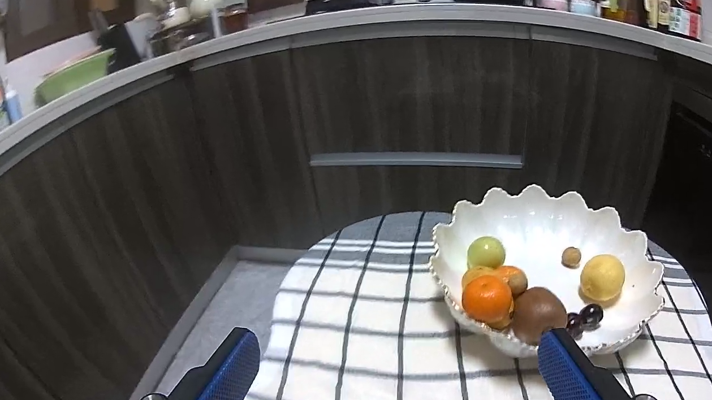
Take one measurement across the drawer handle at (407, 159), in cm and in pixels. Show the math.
Physical span ~ 58.8 cm
Edges: (310, 159), (522, 161)
Span in the image = sqrt((522 - 310)**2 + (161 - 159)**2) = 212 px
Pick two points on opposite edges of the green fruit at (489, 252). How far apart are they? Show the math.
Physical span ~ 4.7 cm
Edges: (467, 253), (505, 252)
Span in the image = sqrt((505 - 467)**2 + (253 - 252)**2) = 38 px
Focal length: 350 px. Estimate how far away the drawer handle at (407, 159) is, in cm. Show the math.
Depth = focal length * physical span / span in the image = 350 * 58.8 / 212 = 97.1 cm
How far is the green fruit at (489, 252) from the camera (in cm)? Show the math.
Depth = focal length * physical span / span in the image = 350 * 4.7 / 38 = 43.3 cm
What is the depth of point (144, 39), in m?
1.04
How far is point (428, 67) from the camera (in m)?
0.77
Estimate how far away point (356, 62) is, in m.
0.78
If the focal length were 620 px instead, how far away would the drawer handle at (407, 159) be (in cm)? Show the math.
Depth = focal length * physical span / span in the image = 620 * 58.8 / 212 = 172.0 cm
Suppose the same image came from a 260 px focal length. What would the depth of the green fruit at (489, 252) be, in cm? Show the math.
Depth = focal length * physical span / span in the image = 260 * 4.7 / 38 = 32.2 cm
